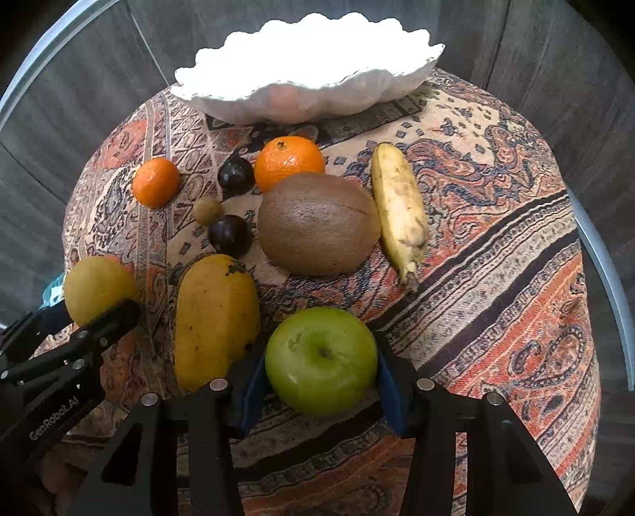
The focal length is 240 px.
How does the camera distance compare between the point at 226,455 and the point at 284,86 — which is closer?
the point at 226,455

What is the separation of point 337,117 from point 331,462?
0.860ft

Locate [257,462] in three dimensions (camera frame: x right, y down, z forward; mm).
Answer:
(-37, 110, 106)

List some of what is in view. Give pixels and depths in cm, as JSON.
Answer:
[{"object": "brown kiwi", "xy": [318, 224], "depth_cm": 10.8}, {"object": "banana", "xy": [399, 206], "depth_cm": 12.7}, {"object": "white scalloped bowl", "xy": [278, 107], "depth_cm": 14.0}, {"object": "green apple", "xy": [322, 359], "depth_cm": 8.5}, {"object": "yellow mango", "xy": [216, 318], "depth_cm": 10.5}, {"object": "small tan fruit", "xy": [207, 210], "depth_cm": 15.2}]

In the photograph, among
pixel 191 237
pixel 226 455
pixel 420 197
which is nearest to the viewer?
pixel 226 455

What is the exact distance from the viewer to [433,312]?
0.419 feet

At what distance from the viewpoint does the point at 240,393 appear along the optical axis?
0.237 feet

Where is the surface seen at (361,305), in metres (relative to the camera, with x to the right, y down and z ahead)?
(0.022, 0.018, 0.134)

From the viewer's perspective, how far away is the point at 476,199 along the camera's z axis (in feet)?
0.49

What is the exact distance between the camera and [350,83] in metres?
0.12

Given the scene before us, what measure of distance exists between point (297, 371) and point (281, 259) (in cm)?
5.7

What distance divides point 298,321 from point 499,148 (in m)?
0.24

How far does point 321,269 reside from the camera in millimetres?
118

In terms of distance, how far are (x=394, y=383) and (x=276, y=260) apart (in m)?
0.08

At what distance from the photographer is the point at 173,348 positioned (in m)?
0.13

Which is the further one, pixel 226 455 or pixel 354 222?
pixel 354 222

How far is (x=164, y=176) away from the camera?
16.0 centimetres

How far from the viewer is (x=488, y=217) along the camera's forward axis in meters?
0.14
